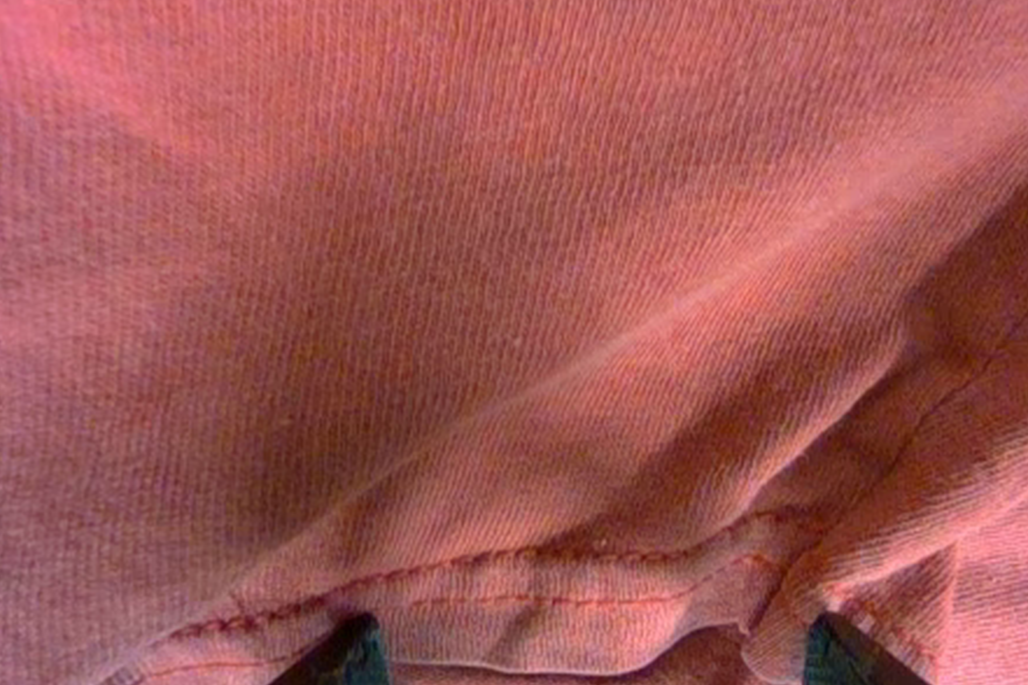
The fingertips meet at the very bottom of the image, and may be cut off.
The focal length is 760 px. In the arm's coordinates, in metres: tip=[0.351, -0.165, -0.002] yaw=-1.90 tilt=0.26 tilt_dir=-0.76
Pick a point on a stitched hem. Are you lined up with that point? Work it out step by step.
Stitched hem: at (553, 644)
Where the gripper would land: (595, 655)
Gap right in the picture ≈ -0.006 m
Gap up in the picture ≈ 0.002 m
Picture right, in the arm's axes = (cos(yaw), sin(yaw)) = (cos(-1.90), sin(-1.90)) = (-0.323, -0.946)
Picture up, in the arm's axes = (-sin(yaw), cos(yaw)) = (0.946, -0.323)
Move = gap right · picture right + gap up · picture up = -0.006 · (-0.323, -0.946) + 0.002 · (0.946, -0.323) = (0.004, 0.005) m
Target = tip + move = (0.351, -0.165) + (0.004, 0.005) = (0.355, -0.160) m
Length of the move = √(0.004² + 0.005²) = 0.006 m
Lined up (within 0.02 m)? 0.006 < 0.02, so yes
